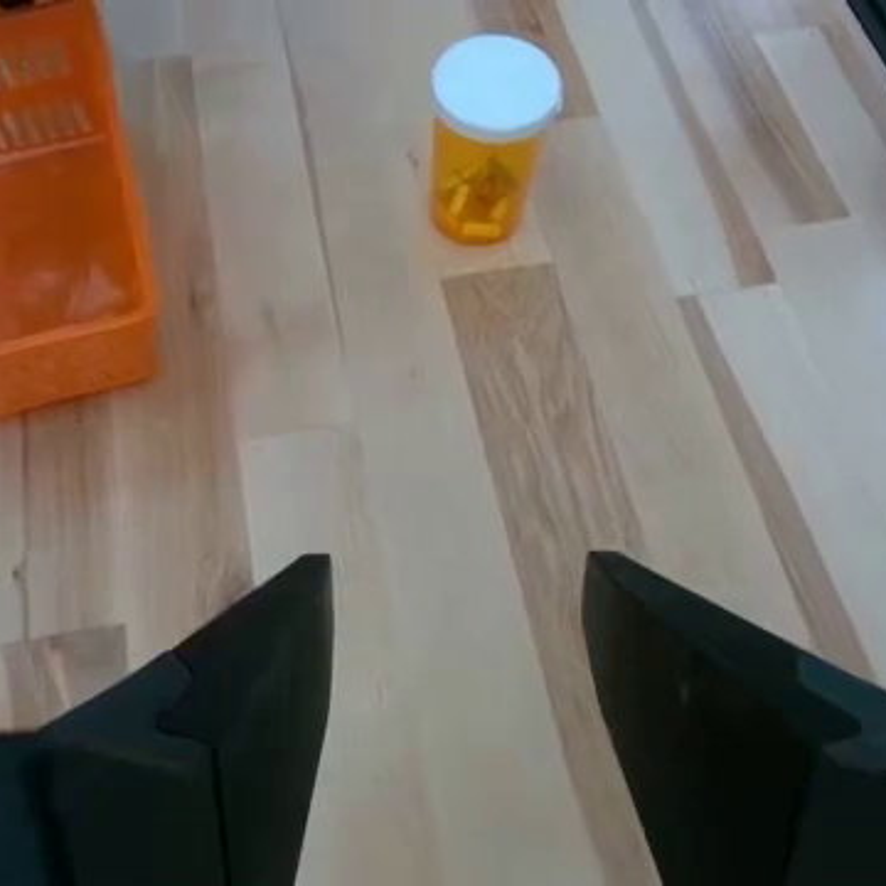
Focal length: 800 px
> Should the robot shift its gripper right or left to close the space between the gripper and the pill bottle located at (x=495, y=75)?
Right.
> Moving forward 300 millimetres, would the gripper's fingertips stop short of the pill bottle? (yes/no)
No.
